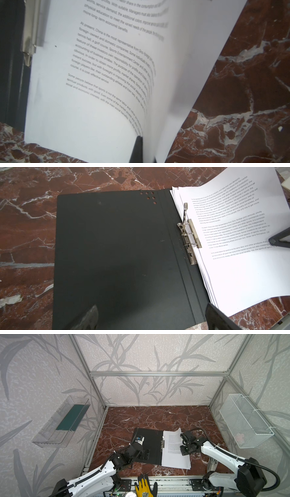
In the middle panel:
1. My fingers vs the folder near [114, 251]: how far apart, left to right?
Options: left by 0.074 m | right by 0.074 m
left by 0.074 m
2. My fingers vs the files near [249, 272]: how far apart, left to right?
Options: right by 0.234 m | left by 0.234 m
right by 0.234 m
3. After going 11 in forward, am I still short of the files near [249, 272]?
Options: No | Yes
No
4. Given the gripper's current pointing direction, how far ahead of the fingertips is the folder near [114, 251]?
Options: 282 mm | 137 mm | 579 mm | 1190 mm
137 mm
